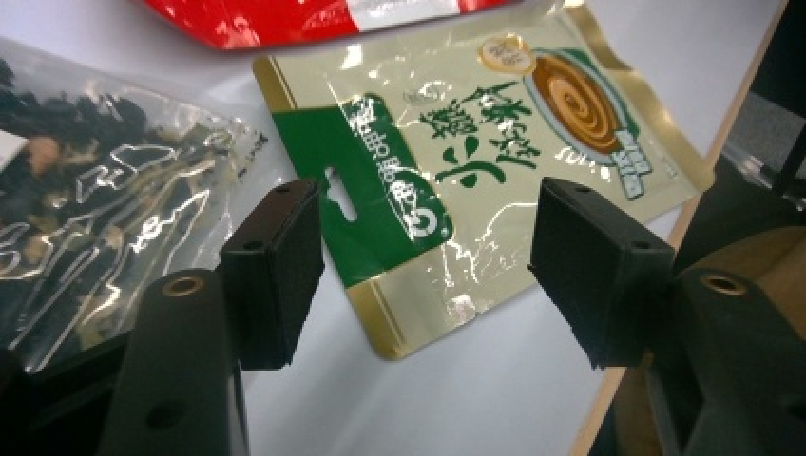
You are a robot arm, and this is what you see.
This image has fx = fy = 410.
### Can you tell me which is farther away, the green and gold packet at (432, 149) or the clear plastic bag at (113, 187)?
The green and gold packet.

